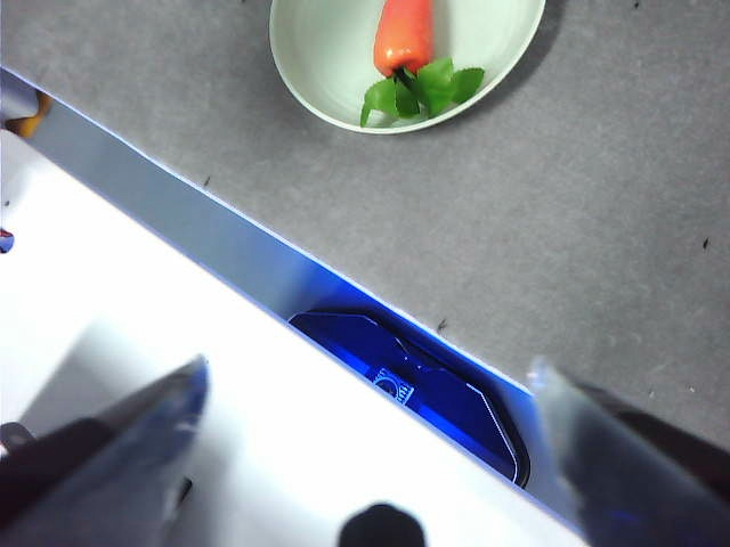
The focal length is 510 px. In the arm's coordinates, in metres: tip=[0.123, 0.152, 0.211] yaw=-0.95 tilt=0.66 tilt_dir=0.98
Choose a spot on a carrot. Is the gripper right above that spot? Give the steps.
Carrot: at (404, 39)
Going straight down, the gripper lands at: (490, 394)
Offset right in the image ≈ -0.023 m
Offset up in the image ≈ 0.226 m
Image right, in the arm's axes = (cos(yaw), sin(yaw)) = (cos(-0.95), sin(-0.95)) = (0.582, -0.813)
Image up, in the arm's axes = (-sin(yaw), cos(yaw)) = (0.813, 0.582)
Move = offset right × image right + offset up × image up = -0.023 × (0.582, -0.813) + 0.226 × (0.813, 0.582) = (0.170, 0.150) m
New position = tip + move = (0.123, 0.152) + (0.170, 0.150) = (0.293, 0.302) m
Length of the move = √(0.170² + 0.150²) = 0.227 m
Lined up (within 0.02 m)? 0.227 ≥ 0.02, so no
